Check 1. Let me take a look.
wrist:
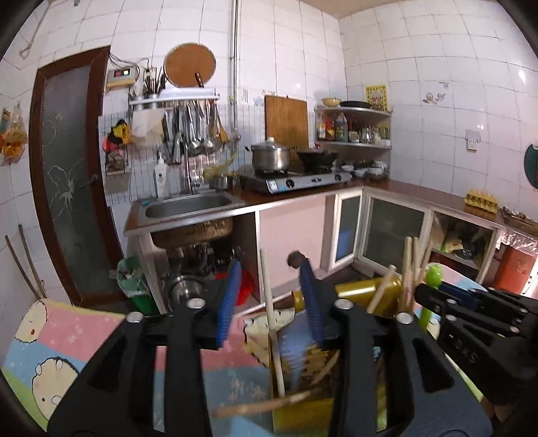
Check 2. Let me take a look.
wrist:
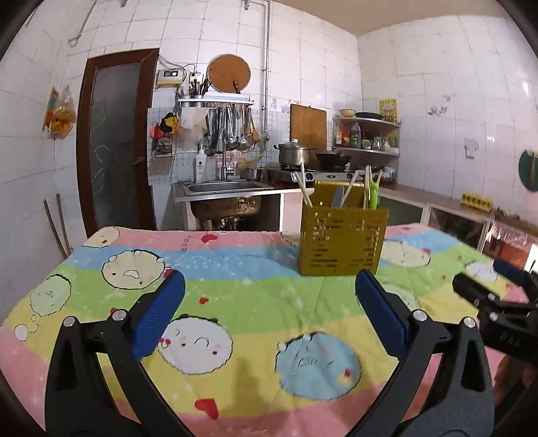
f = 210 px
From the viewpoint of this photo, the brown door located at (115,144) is 119 cm away.
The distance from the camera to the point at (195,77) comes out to 127 cm.
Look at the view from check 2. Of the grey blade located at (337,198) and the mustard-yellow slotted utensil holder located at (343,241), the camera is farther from the grey blade.
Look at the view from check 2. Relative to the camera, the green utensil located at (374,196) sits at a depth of 37 cm.
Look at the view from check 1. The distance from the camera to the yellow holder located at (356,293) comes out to 16 cm.
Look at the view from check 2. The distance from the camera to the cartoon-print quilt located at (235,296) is 30 cm.
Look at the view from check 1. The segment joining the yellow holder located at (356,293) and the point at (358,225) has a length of 152 cm.
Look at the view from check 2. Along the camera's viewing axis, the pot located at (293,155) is 144 cm out.
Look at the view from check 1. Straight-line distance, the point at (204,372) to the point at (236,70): 164 cm.
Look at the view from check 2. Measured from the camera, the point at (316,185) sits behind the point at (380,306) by 32 cm.
